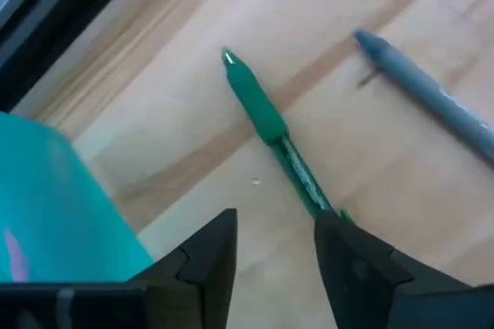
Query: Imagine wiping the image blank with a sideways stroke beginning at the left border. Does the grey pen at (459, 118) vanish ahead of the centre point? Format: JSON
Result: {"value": "no"}
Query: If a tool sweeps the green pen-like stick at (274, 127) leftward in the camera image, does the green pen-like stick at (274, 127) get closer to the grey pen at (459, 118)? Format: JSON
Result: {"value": "no"}
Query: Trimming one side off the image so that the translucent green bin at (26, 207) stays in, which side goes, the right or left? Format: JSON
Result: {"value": "right"}
